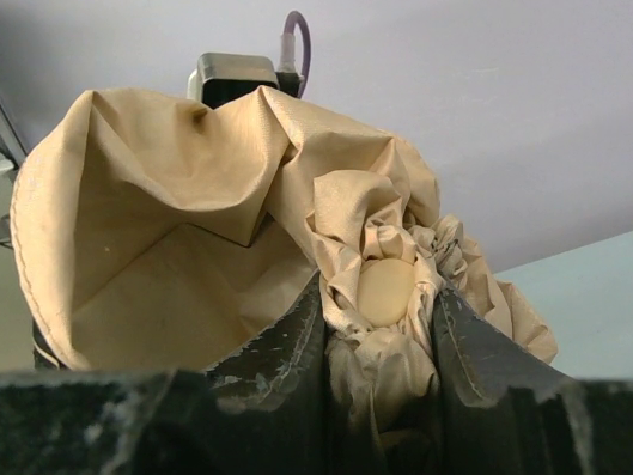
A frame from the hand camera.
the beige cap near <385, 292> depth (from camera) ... 4.6 inches.
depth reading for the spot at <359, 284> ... 4.6 inches.
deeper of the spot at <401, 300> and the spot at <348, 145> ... The spot at <348, 145>.
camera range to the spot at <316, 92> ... 30.1 inches.
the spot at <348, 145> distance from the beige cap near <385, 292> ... 1.9 inches.
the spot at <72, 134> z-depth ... 5.8 inches.
